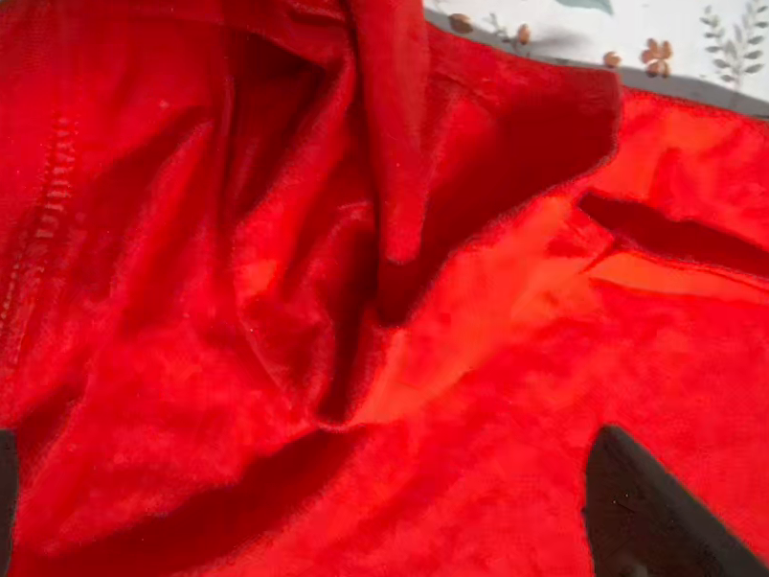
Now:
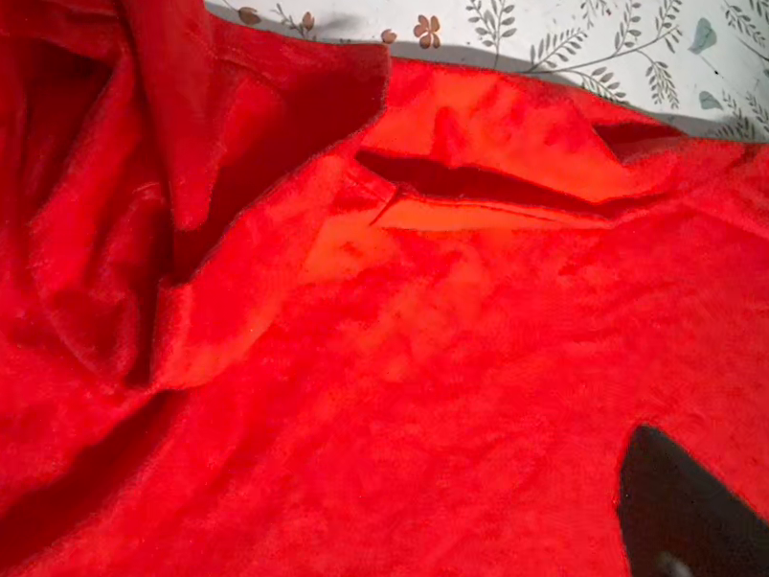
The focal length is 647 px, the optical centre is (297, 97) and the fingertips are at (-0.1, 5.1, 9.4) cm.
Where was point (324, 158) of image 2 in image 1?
[546, 199]
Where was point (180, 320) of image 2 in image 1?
[386, 361]
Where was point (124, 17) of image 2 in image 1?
[352, 23]
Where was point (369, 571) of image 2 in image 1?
out of view
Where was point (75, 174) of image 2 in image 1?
[286, 183]
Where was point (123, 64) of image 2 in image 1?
[346, 73]
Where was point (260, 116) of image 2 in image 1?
[473, 140]
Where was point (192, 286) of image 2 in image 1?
[404, 328]
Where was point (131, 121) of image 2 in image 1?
[343, 132]
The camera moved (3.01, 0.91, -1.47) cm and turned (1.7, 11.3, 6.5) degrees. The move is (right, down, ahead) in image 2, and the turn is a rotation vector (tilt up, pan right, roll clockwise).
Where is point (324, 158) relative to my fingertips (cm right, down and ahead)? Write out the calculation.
Match in image 1: (546, 199)
Lens distortion: small
Without the rotation = (546, 199) rotated by (-1.7, -11.3, -6.5) degrees = (419, 192)
Parallax in x = 419 - 324 = 95 px
Pixels from centre = 419 - 297 = 122 px
Depth = (focal length * move right - pixels from centre * move ahead) / parallax = (647 * 3.01 - 122 * (-1.47)) / 95 = (1947.47 - (-179.34)) / 95 = 2126.81 / 95 = 22.4 cm
Right of the camera = (x - centre x) * depth / focal length = (324 - 297) * 22.4 / 647 = 0.9 cm
Down from the camera = (y - centre y) * depth / focal length = (158 - 97) * 22.4 / 647 = 2.1 cm
From the fingertips = (right, down, depth) - fingertips = (0.9, 2.1, 22.4) - (-0.1, 5.1, 9.4) = (1.0, -3.0, 13.0) cm
Between the fingers? no
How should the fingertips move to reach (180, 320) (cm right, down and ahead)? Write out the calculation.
Match in image 1: (386, 361)
Lens distortion: small
Without the rotation = (386, 361) rotated by (-1.7, -11.3, -6.5) degrees = (289, 376)
Parallax in x = 289 - 180 = 109 px
Pixels from centre = 289 - 297 = -8 px
Depth = (focal length * move right - pixels from centre * move ahead) / parallax = (647 * 3.01 - (-8) * (-1.47)) / 109 = (1947.47 - 11.76) / 109 = 1935.71 / 109 = 17.8 cm
Right of the camera: about -3.2 cm
Down from the camera: about 5.7 cm
From the fingertips = (right, down, depth) - fingertips = (-3.2, 5.7, 17.8) - (-0.1, 5.1, 9.4) = (-3.1, 0.6, 8.4) cm
Between the fingers? no
